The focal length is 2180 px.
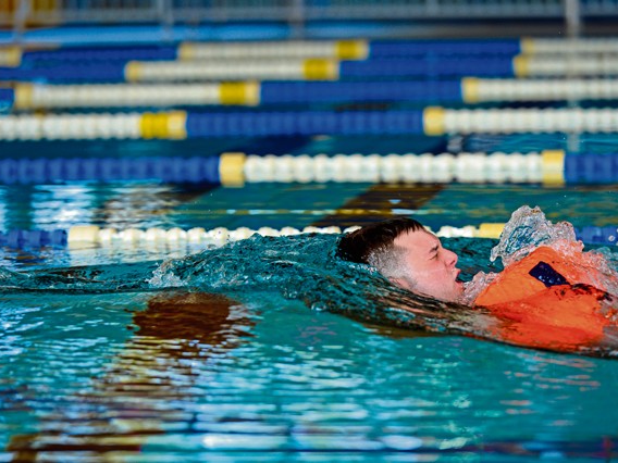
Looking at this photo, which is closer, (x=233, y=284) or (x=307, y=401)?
(x=307, y=401)

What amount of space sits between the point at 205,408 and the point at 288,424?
23 cm

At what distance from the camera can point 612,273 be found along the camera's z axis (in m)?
5.78

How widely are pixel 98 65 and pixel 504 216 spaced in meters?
8.07

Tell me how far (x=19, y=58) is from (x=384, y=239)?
11.5m

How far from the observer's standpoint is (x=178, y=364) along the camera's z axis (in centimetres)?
484

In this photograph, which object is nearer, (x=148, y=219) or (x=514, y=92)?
(x=148, y=219)

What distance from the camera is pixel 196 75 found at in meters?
15.5

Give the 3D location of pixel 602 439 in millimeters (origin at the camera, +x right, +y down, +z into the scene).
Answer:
(541, 384, 4026)

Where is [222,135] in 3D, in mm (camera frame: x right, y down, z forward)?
(-485, -540, 12249)

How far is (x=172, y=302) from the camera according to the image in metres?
5.76

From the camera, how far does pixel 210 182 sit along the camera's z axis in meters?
10.1

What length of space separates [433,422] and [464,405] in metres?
0.17

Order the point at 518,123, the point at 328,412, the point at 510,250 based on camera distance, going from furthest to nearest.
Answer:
the point at 518,123 > the point at 510,250 > the point at 328,412

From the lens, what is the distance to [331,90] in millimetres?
13856

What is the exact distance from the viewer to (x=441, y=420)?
4.23 meters

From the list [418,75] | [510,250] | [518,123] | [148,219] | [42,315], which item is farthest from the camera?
[418,75]

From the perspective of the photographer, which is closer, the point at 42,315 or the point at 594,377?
the point at 594,377

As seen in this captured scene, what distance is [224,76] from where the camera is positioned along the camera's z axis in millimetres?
15405

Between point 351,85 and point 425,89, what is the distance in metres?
0.55

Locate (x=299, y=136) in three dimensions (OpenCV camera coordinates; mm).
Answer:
(-51, -527, 12075)

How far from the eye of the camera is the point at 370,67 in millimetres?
15020

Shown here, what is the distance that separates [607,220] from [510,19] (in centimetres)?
1158
